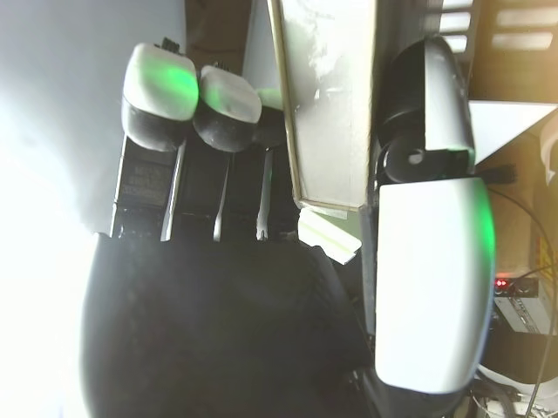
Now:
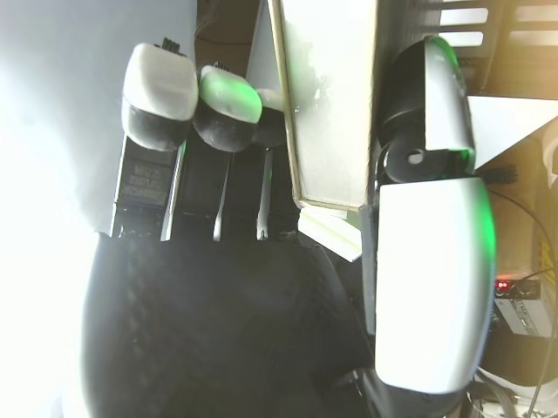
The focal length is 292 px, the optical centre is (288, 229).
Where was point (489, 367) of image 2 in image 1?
[490, 365]
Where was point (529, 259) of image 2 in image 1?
[527, 257]
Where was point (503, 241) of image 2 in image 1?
[501, 239]
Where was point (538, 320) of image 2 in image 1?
[537, 318]
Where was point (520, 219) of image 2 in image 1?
[518, 217]
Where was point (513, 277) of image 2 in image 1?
[512, 275]
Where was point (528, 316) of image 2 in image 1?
[528, 314]
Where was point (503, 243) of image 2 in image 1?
[501, 241]
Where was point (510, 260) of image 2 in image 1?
[508, 259]
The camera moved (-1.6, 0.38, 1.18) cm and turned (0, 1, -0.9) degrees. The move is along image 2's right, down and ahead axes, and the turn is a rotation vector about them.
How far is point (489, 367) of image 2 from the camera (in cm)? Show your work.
Match in image 1: (490, 365)
Lens distortion: too large to triangulate
Estimated depth ≈ 89.7 cm
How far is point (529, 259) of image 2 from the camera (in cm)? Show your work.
Match in image 1: (527, 257)
Lens distortion: too large to triangulate
Estimated depth ≈ 66.1 cm
